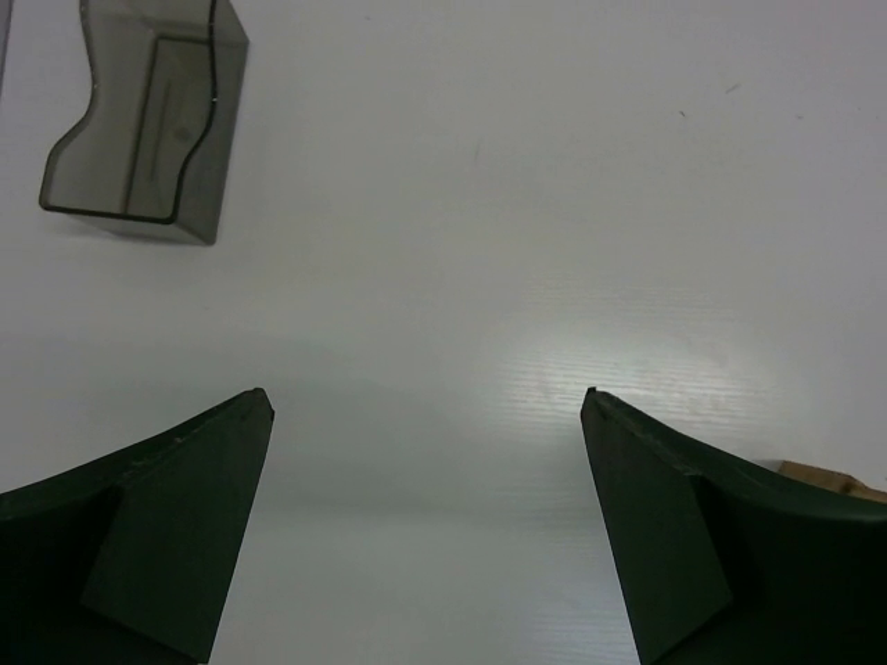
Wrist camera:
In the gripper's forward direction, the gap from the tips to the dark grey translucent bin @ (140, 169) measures 9.6 inches.
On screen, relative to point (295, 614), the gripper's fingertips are higher.
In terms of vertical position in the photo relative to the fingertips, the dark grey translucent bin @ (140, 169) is further up.
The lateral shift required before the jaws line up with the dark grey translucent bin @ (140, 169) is 8.0 inches left.
